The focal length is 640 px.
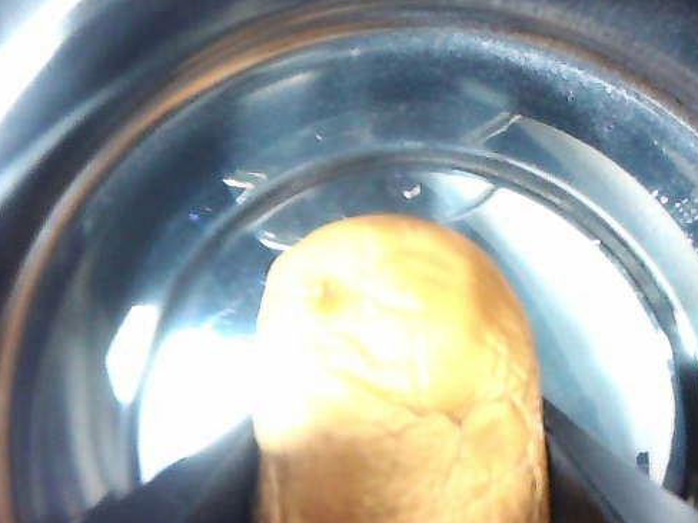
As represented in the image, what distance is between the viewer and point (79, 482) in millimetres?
150

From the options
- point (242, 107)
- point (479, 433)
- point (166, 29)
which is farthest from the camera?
point (242, 107)

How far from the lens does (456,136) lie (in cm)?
14.8

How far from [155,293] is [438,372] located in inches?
3.54

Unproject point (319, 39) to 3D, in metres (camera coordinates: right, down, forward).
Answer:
(-0.006, -0.048, 0.140)

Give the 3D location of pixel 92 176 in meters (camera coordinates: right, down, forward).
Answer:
(-0.054, -0.018, 0.142)

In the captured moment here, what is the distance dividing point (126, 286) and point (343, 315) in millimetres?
78

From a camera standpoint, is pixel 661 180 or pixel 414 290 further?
pixel 661 180

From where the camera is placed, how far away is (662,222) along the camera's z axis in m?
0.136

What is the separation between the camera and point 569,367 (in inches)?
5.71

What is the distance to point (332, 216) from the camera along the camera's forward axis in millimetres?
156

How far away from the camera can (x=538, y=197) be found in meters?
0.147

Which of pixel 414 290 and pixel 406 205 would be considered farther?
pixel 406 205

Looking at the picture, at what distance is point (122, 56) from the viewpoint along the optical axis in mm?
125

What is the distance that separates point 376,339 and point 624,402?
7.7cm

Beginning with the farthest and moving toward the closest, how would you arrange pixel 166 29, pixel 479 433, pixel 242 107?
pixel 242 107 > pixel 166 29 > pixel 479 433

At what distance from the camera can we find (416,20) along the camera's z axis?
0.136 m

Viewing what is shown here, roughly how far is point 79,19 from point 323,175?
0.062 m

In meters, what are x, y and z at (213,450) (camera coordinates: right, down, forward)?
(-0.021, 0.029, 0.102)

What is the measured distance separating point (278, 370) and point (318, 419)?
0.010 metres

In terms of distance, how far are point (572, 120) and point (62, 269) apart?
0.116 m

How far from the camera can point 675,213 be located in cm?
13.4

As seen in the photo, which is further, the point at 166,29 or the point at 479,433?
the point at 166,29
